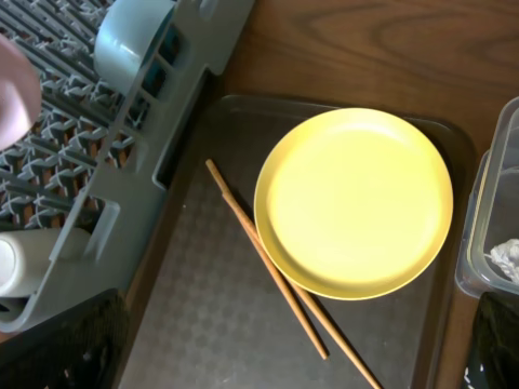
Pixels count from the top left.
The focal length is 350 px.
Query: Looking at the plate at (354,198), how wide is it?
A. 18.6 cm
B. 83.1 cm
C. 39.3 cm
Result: A. 18.6 cm
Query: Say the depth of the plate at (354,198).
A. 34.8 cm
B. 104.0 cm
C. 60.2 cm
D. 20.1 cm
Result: A. 34.8 cm
